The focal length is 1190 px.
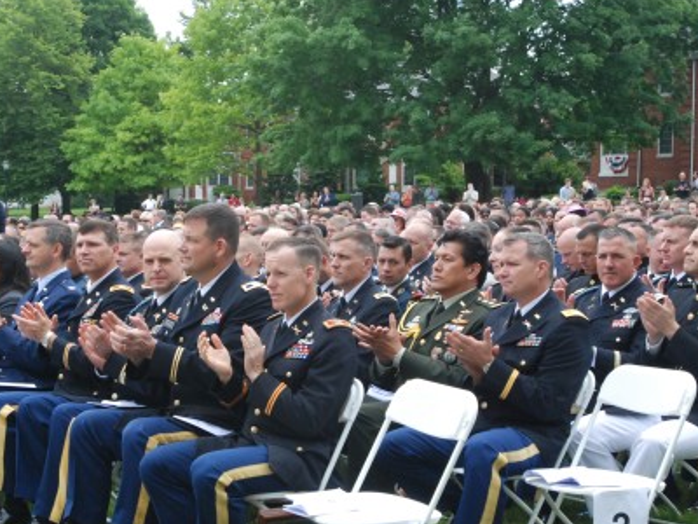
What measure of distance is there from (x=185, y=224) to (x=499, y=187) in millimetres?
39650

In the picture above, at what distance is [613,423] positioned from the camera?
20.6 feet

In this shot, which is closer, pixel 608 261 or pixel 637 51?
pixel 608 261

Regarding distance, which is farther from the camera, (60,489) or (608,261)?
(608,261)

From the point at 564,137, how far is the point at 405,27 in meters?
5.60

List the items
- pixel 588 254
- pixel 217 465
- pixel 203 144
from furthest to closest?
pixel 203 144 > pixel 588 254 > pixel 217 465

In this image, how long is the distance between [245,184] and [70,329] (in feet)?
184

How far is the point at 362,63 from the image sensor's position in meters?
33.0

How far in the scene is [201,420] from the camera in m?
5.68

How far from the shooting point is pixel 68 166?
169ft

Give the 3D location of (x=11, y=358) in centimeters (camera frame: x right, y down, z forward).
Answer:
(-197, 57, 682)

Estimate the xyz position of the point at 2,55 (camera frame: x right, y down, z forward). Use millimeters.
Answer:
(-14182, -8486, 48106)

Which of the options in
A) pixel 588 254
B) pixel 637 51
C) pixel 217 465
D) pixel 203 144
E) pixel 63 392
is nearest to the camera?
pixel 217 465

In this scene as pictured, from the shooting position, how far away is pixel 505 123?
107 feet

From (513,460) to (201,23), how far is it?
40051mm

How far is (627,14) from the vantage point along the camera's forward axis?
110 ft

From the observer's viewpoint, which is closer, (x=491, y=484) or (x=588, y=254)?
(x=491, y=484)

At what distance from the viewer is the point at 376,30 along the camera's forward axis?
112 feet

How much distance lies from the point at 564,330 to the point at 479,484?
90 centimetres

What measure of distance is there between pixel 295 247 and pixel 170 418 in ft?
3.44

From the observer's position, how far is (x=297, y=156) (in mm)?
36890

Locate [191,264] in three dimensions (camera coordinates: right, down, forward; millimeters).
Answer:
(-770, 12, 5760)

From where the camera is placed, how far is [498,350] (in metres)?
5.79
